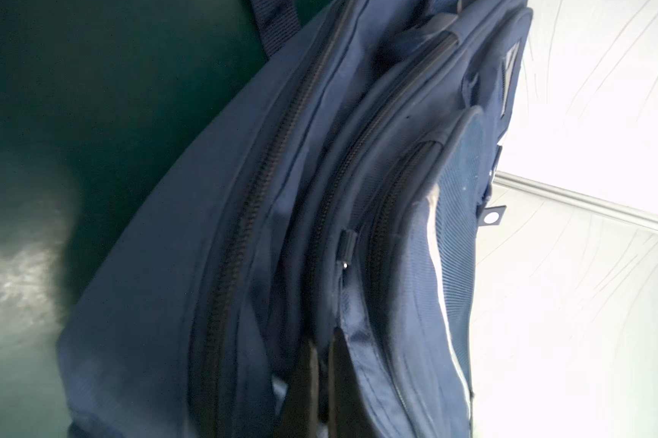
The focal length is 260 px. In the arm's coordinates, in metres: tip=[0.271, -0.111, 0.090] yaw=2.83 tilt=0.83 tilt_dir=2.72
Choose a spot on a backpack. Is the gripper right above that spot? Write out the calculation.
Backpack: at (272, 309)
Spot straight below the gripper: (217, 251)
Gap right in the picture ≈ -0.007 m (measured in the arm's xy plane; from this camera angle, the point appears right of the landing spot)
Gap up in the picture ≈ 0.011 m (measured in the arm's xy plane; from this camera angle, the point appears below the landing spot)
Picture right, in the arm's axes = (cos(yaw), sin(yaw)) = (cos(2.83), sin(2.83)) = (-0.952, 0.307)
Picture up, in the arm's axes = (-sin(yaw), cos(yaw)) = (-0.307, -0.952)
Move = gap right × picture right + gap up × picture up = -0.007 × (-0.952, 0.307) + 0.011 × (-0.307, -0.952) = (0.003, -0.013) m
New position = tip + move = (0.271, -0.111) + (0.003, -0.013) = (0.274, -0.124) m
Distance to move = √(0.003² + (-0.013)²) = 0.013 m
Lined up (within 0.02 m)? 0.013 < 0.02, so yes
